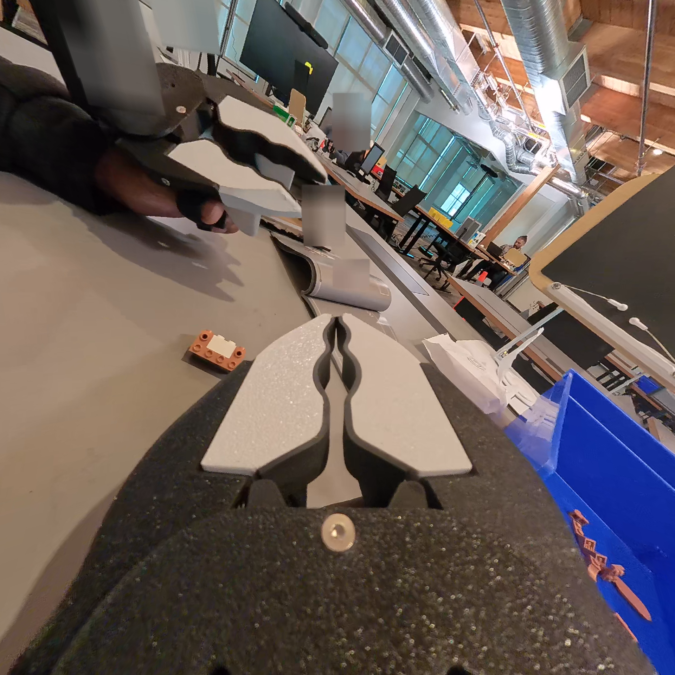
closest to cam between pixel (x=96, y=321) and pixel (x=200, y=244)?
pixel (x=96, y=321)

Okay, pixel (x=522, y=75) versus pixel (x=494, y=319): which one's closer to the camera?
pixel (x=494, y=319)

Which is nearer in depth, pixel (x=577, y=36) or pixel (x=223, y=182)?
pixel (x=223, y=182)

Pixel (x=650, y=201): less than 7.4 in from camera?
no

What distance separates pixel (x=223, y=182) from pixel (x=577, y=36)?
227.8 in

